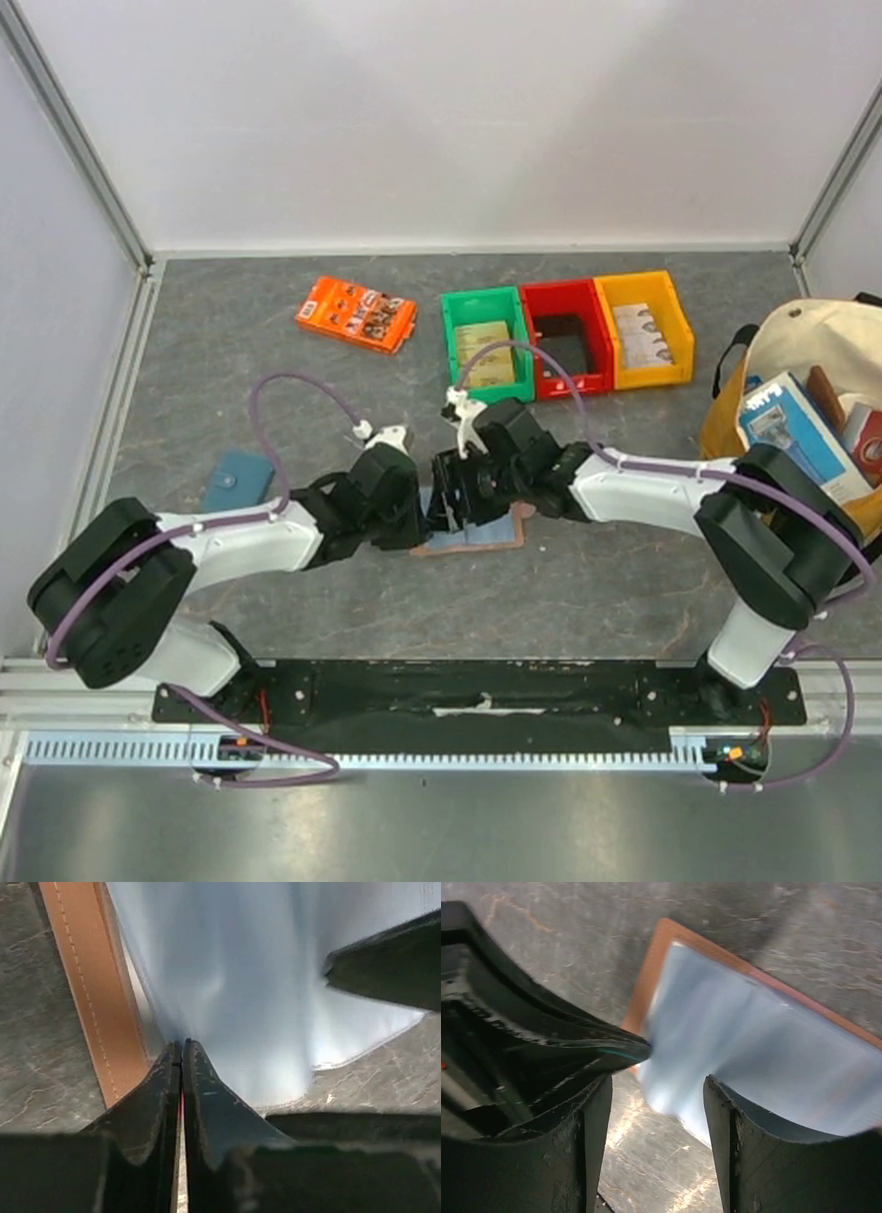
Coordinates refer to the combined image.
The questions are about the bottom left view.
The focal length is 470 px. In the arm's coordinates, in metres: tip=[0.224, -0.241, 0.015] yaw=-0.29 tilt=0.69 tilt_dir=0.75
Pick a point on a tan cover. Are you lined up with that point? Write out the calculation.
Tan cover: pixel (66, 910)
Spot straight below the gripper: (177, 1052)
Gap right in the picture ≈ -0.032 m
Gap up in the picture ≈ 0.047 m
Picture right, in the arm's axes = (cos(yaw), sin(yaw)) = (cos(-0.29), sin(-0.29)) = (0.958, -0.286)
Picture up, in the arm's axes = (-sin(yaw), cos(yaw)) = (0.286, 0.958)
Move = gap right · picture right + gap up · picture up = -0.032 · (0.958, -0.286) + 0.047 · (0.286, 0.958) = (-0.017, 0.054) m
New position = tip + move = (0.224, -0.241) + (-0.017, 0.054) = (0.207, -0.187) m
Length of the move = √((-0.017)² + 0.054²) = 0.057 m
Lined up (within 0.02 m)? 0.057 ≥ 0.02, so no
